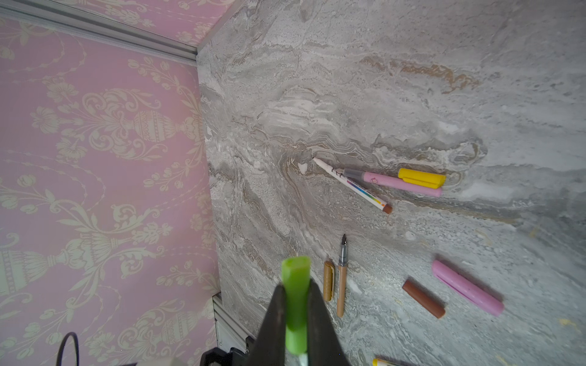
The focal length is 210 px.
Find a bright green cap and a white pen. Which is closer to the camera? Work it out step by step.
Bright green cap: pixel (296, 266), depth: about 8.9 cm
White pen: pixel (383, 206), depth: about 24.5 cm
Compare the depths: 8.9 < 24.5
Closer: bright green cap
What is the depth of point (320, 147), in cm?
31.3
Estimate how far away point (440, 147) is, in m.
0.208
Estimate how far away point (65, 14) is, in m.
0.436
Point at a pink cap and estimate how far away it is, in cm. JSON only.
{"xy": [462, 286], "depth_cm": 19.8}
